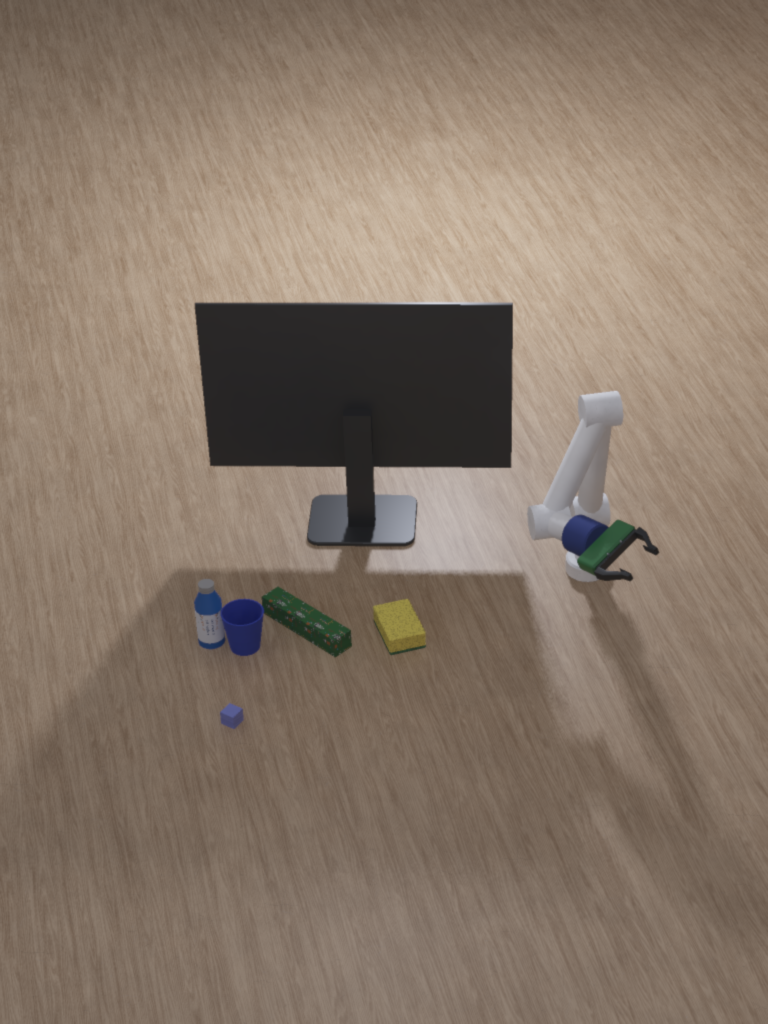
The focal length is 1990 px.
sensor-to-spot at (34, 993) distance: 3.11 m
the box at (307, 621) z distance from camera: 3.77 m
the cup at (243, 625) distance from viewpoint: 3.70 m
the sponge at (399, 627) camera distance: 3.76 m
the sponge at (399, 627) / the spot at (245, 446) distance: 0.52 m
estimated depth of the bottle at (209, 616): 3.73 m
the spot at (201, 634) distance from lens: 3.77 m
